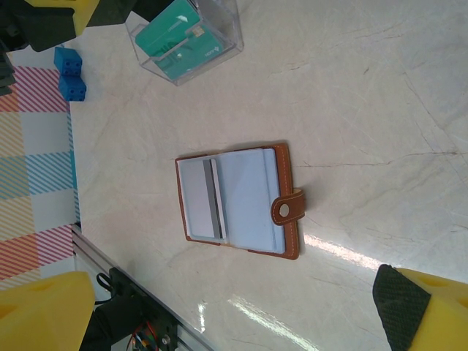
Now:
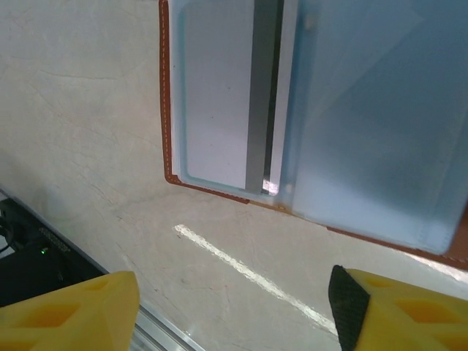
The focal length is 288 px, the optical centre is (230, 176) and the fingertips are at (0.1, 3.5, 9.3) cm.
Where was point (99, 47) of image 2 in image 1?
[155, 179]
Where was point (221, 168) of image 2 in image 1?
[204, 229]
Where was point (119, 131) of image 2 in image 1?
[166, 218]
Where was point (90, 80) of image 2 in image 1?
[152, 194]
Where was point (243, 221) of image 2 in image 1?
[221, 256]
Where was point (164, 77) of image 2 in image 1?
[180, 192]
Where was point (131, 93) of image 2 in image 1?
[169, 199]
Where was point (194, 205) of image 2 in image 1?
[201, 252]
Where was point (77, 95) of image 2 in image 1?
[148, 202]
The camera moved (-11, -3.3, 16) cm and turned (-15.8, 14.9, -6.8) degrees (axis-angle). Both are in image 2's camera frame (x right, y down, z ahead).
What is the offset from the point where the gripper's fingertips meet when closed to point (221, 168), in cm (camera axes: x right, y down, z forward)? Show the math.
In image 1: (204, 229)
Lens distortion: small
With the camera's turn undone = (204, 229) rotated by (15.8, -14.9, 6.8) degrees = (124, 141)
Disparity in x = 124 − 221 = -97 px
Pixels from centre = 124 − 230 = -106 px
Depth = (focal length × move right − pixels from centre × move ahead) ÷ disparity = (288 × (-11) − (-106) × 16) ÷ (-97) = (-3168 − (-1696)) ÷ (-97) = -1472 ÷ (-97) = 15.2 cm
Right of the camera = (x − centre x) × depth ÷ focal length = (221 − 230) × 15.2 ÷ 288 = -0.5 cm
Down from the camera = (y − centre y) × depth ÷ focal length = (168 − 176) × 15.2 ÷ 288 = -0.4 cm
From the fingertips = (right, down, depth) − fingertips = (-0.5, -0.4, 15.2) − (0.1, 3.5, 9.3) = (-0.6, -3.9, 5.9) cm
Between the fingers? no
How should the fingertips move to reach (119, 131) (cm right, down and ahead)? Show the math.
In image 1: (166, 218)
Lens distortion: small
With the camera's turn undone = (166, 218) rotated by (15.8, -14.9, 6.8) degrees = (80, 124)
Disparity in x = 80 − 119 = -39 px
Pixels from centre = 80 − 230 = -150 px
Depth = (focal length × move right − pixels from centre × move ahead) ÷ disparity = (288 × (-11) − (-150) × 16) ÷ (-39) = (-3168 − (-2400)) ÷ (-39) = -768 ÷ (-39) = 19.7 cm
Right of the camera = (x − centre x) × depth ÷ focal length = (119 − 230) × 19.7 ÷ 288 = -7.6 cm
Down from the camera = (y − centre y) × depth ÷ focal length = (131 − 176) × 19.7 ÷ 288 = -3.1 cm
From the fingertips = (right, down, depth) − fingertips = (-7.6, -3.1, 19.7) − (0.1, 3.5, 9.3) = (-7.7, -6.6, 10.4) cm
Between the fingers? no
